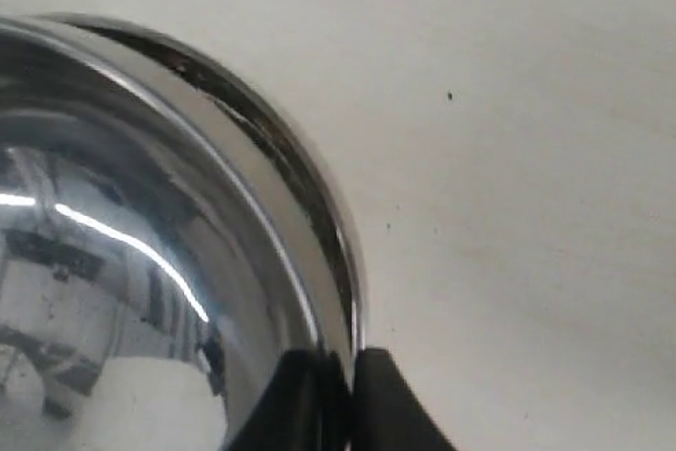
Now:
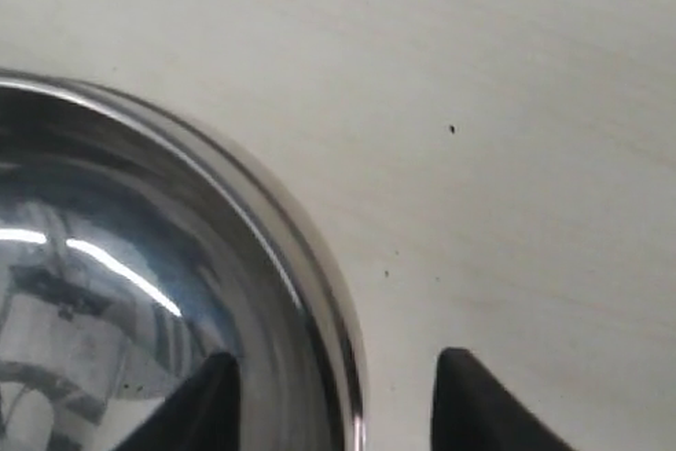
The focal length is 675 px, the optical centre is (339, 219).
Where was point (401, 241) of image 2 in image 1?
[403, 197]
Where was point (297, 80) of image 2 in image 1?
[307, 50]
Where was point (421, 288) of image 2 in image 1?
[420, 239]
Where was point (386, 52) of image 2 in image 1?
[389, 24]
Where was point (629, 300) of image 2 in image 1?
[610, 249]
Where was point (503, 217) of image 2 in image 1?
[495, 174]
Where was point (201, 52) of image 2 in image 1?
[219, 25]
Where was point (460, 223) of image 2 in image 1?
[456, 180]
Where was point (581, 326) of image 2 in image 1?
[566, 273]
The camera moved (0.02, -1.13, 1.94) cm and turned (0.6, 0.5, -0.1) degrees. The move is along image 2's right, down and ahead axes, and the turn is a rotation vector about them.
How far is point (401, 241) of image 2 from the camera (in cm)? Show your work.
In image 1: (403, 197)
Lens distortion: small
Without the rotation = (403, 197) rotated by (-0.6, -0.5, 0.1) degrees = (397, 204)
Disparity in y = 204 − 241 = -37 px
Pixels from centre = 204 − 219 = -15 px
Depth = (focal length × move down − pixels from centre × move ahead) / disparity = (675 × (-1.13) − (-15) × 1.94) / (-37) = (-762.75 − (-29.1)) / (-37) = -733.65 / (-37) = 19.8 cm
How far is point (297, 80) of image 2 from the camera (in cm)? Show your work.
In image 1: (307, 50)
Lens distortion: small
Without the rotation = (307, 50) rotated by (-0.6, -0.5, 0.1) degrees = (301, 57)
Disparity in y = 57 − 80 = -23 px
Pixels from centre = 57 − 219 = -162 px
Depth = (focal length × move down − pixels from centre × move ahead) / disparity = (675 × (-1.13) − (-162) × 1.94) / (-23) = (-762.75 − (-314.28)) / (-23) = -448.47 / (-23) = 19.5 cm
